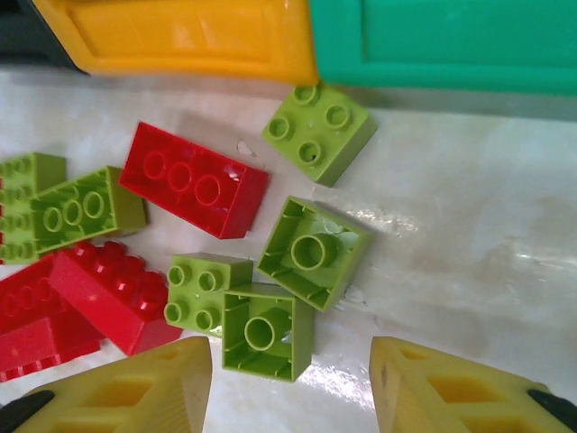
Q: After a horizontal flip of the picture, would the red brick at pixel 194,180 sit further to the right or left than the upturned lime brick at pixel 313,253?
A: right
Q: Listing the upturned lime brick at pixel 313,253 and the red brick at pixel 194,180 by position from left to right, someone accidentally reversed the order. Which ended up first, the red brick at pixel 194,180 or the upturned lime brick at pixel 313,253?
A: the upturned lime brick
